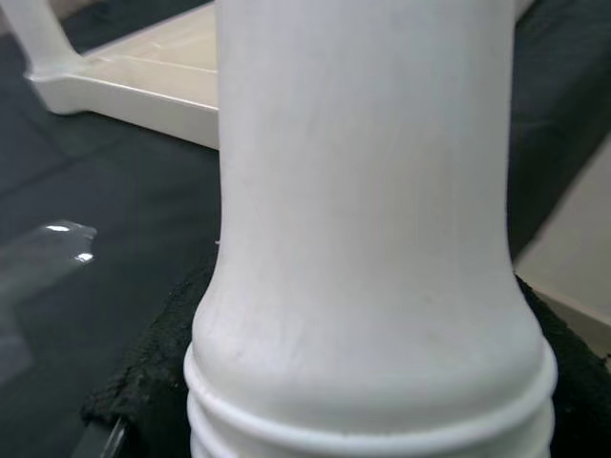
Can you tell how far the spot at pixel column 64, row 186 is from the camera?

~28 cm

Depth-wise, how much farther is the spot at pixel column 57, row 169 than the spot at pixel column 73, row 220?

~5 cm

delta depth the spot at pixel column 571, row 55 vs the spot at pixel column 196, row 186?

~5 cm

Please tell me the depth of the spot at pixel column 444, row 90 as seen from the camera.

~5 cm

The spot at pixel column 425, row 114 is how far from the camera?

~5 cm

So how far is the spot at pixel column 57, row 169 from the spot at pixel column 425, row 114?

~33 cm

how far between the spot at pixel column 571, row 55 and the spot at pixel column 64, row 186

~41 cm

